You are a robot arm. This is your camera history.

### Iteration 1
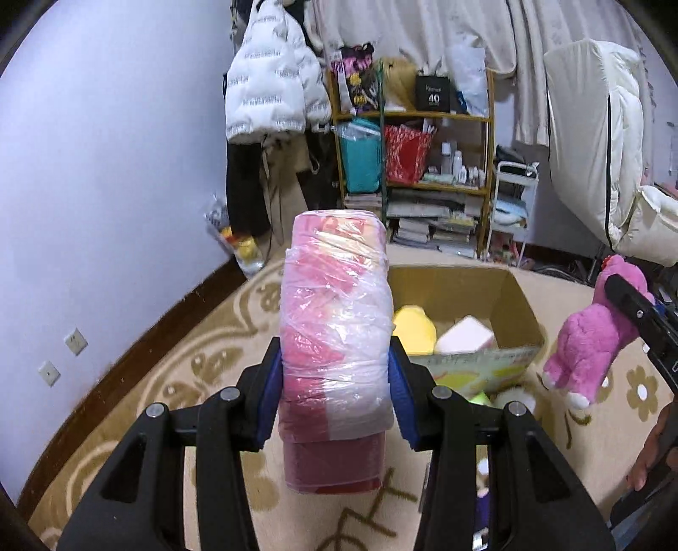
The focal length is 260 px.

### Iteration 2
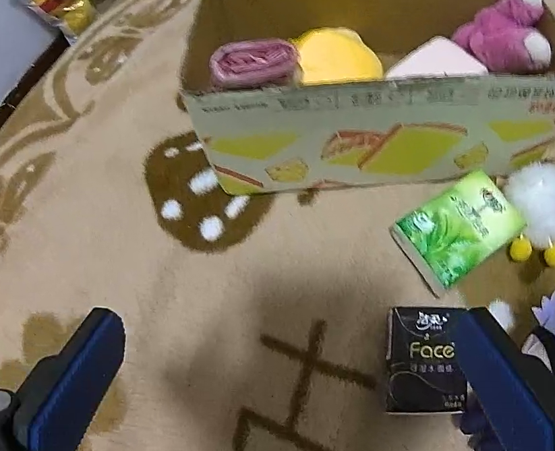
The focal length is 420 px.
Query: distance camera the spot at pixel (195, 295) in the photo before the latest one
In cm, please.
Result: 119.8
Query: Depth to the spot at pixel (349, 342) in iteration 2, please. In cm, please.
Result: 24.7
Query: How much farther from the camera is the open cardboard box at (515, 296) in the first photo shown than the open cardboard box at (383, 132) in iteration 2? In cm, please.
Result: 7.0
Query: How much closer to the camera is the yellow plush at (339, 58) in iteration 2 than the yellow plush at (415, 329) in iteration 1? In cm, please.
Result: 5.2
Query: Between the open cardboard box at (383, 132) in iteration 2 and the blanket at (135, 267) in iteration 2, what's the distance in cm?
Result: 19.3
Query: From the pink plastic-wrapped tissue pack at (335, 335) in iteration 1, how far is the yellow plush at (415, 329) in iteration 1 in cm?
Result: 28.8
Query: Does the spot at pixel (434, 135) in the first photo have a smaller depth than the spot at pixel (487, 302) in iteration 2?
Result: Nope
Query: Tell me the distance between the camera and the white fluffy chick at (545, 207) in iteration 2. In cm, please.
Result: 23.0
